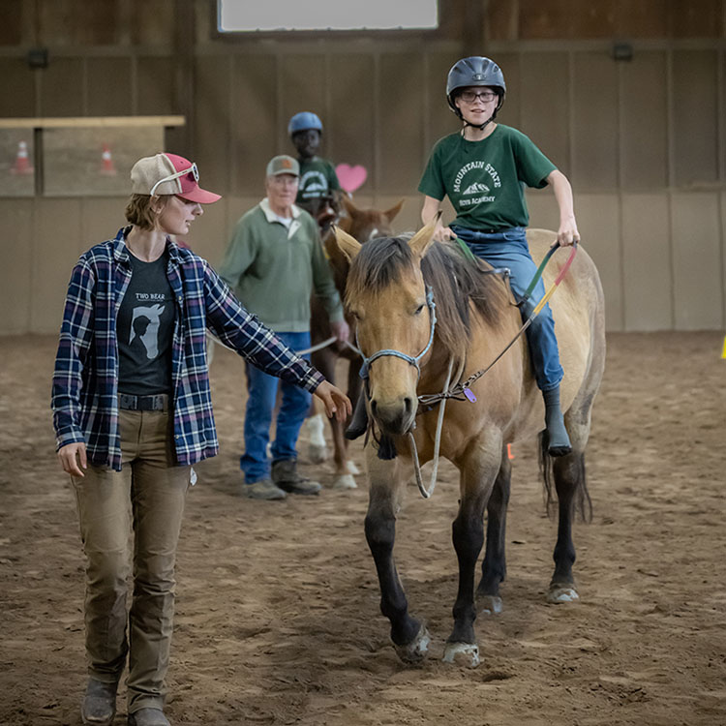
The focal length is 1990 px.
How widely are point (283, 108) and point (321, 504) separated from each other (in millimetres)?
20753

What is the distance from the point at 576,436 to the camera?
959 centimetres

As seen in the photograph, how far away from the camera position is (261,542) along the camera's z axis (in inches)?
415

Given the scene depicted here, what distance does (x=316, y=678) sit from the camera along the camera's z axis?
6867 mm

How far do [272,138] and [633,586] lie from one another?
24.2 m

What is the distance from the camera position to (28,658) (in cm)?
720

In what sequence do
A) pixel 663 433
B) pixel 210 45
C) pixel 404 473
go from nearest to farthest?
pixel 404 473 → pixel 663 433 → pixel 210 45

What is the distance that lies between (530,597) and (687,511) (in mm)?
2888

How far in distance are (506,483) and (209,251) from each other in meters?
23.8

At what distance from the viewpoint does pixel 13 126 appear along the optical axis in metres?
32.0

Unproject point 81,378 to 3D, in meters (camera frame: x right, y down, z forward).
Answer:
(-0.82, 0.04, 5.79)

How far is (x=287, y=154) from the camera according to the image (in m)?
32.2

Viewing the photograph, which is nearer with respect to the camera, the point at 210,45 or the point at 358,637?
the point at 358,637

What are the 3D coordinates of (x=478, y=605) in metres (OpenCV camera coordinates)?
(0.49, 1.02, 8.41)

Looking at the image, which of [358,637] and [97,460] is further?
[358,637]

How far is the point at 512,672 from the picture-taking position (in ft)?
22.7

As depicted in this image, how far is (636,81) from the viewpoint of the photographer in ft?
106

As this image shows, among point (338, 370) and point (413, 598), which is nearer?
point (413, 598)

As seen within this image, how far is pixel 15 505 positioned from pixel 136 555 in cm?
615

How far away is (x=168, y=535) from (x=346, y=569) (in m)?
3.58

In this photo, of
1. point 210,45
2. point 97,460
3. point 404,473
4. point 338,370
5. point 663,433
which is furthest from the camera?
point 210,45

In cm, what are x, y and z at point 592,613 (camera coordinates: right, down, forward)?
(95, 103, 820)

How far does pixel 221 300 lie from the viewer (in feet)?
20.9
